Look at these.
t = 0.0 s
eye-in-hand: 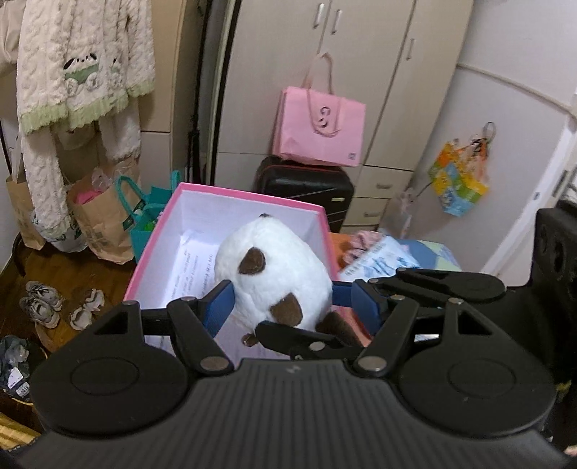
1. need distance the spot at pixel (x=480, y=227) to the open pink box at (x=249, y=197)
about 99.3 cm
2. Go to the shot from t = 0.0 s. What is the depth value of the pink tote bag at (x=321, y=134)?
about 92.5 cm
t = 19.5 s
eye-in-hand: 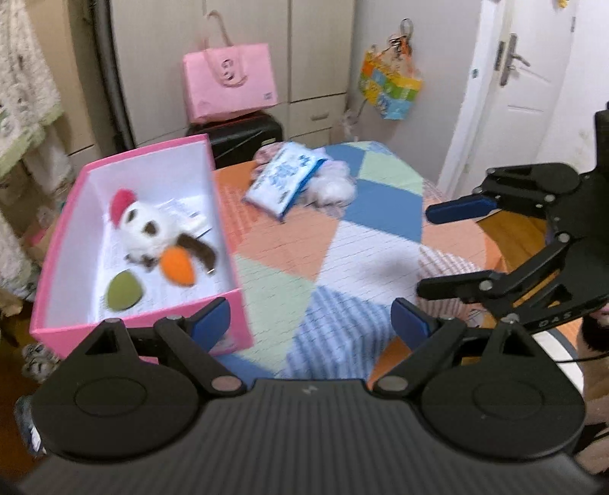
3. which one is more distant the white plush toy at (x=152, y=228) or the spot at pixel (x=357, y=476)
the white plush toy at (x=152, y=228)
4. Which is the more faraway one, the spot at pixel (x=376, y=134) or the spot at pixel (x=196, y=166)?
the spot at pixel (x=376, y=134)
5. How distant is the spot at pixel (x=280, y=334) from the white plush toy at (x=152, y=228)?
about 19.5 cm
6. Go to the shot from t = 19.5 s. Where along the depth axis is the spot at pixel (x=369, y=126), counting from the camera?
about 130.3 cm
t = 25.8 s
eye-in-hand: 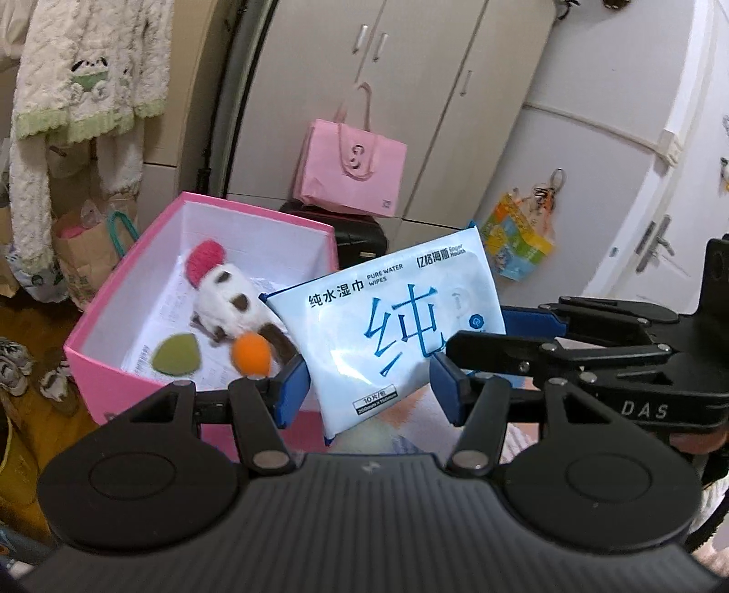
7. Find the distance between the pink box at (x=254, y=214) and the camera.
about 41.2 cm
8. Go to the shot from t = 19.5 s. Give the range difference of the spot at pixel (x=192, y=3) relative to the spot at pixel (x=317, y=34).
about -33.9 cm
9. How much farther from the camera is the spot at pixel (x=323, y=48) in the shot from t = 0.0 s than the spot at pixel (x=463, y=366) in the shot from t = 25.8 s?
68.1 cm
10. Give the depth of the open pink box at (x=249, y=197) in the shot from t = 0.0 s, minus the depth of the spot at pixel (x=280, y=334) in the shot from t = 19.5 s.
7.7 cm
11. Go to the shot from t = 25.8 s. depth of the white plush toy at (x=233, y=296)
about 32.6 cm
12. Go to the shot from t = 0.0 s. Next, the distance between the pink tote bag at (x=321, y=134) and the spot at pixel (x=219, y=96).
about 39.9 cm
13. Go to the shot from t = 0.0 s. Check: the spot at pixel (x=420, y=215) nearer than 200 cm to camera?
yes
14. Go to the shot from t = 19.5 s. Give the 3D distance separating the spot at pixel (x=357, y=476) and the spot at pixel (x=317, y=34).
about 134.2 cm
